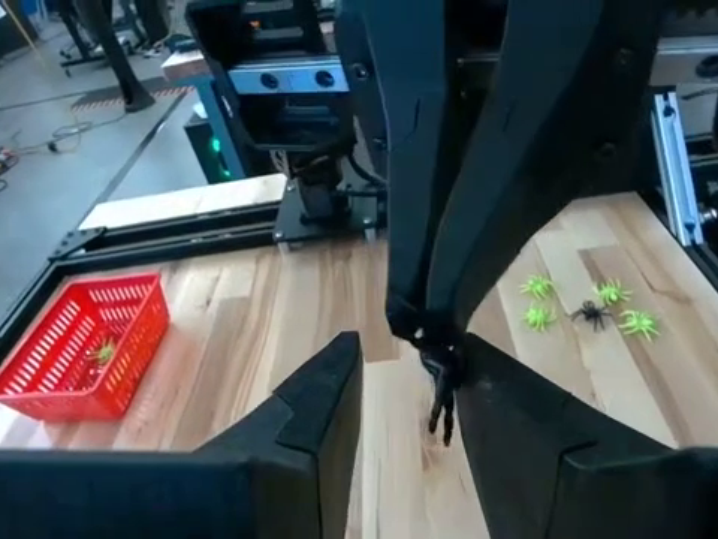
**Question:** Tell me the distance from the viewpoint to the spot at pixel column 418, row 246. Give it in inches. Format: JSON
**Answer:** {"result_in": 3.5}

**Question:** Depth to the spot at pixel column 177, row 145, please. Give it in inches. Format: JSON
**Answer:** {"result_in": 128.5}

**Question:** The spot at pixel column 208, row 202 or the spot at pixel column 597, row 136: which one is farther away from the camera? Format: JSON
**Answer:** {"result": "spot at pixel column 208, row 202"}

**Question:** I need to know if the spot at pixel column 112, row 412 is closer than 10 in to the camera. Format: JSON
**Answer:** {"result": false}

**Question:** Which has the larger distance to the camera, the spot at pixel column 530, row 466 or the spot at pixel column 120, row 244? Format: JSON
**Answer:** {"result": "spot at pixel column 120, row 244"}

**Question:** How far from the spot at pixel column 112, row 412 is the spot at pixel column 177, row 145 in inches? Format: JSON
**Answer:** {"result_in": 123.9}

